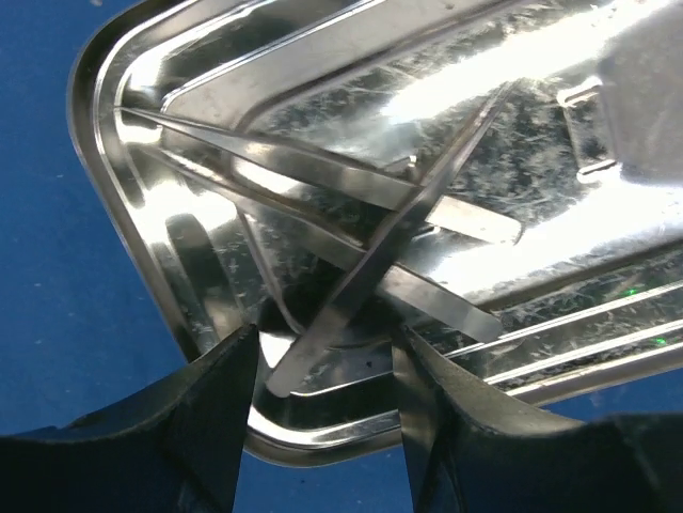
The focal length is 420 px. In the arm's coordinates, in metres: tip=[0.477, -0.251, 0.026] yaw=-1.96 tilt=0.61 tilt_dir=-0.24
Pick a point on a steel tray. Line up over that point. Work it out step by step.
Steel tray: pixel (370, 80)
Spot straight below the gripper: (326, 325)
Error right in the image: about 0.014 m
Error up in the image: about 0.082 m
Image right, in the arm's axes = (cos(yaw), sin(yaw)) = (cos(-1.96), sin(-1.96)) = (-0.379, -0.925)
Image up, in the arm's axes = (-sin(yaw), cos(yaw)) = (0.925, -0.379)
Move = error right * image right + error up * image up = 0.014 * (-0.379, -0.925) + 0.082 * (0.925, -0.379) = (0.071, -0.044) m
Goal = tip + move = (0.477, -0.251) + (0.071, -0.044) = (0.548, -0.295) m
Length of the move = sqrt(0.071^2 + (-0.044)^2) = 0.084 m
Lined up already (within 0.02 m)? 0.084 >= 0.02, so no
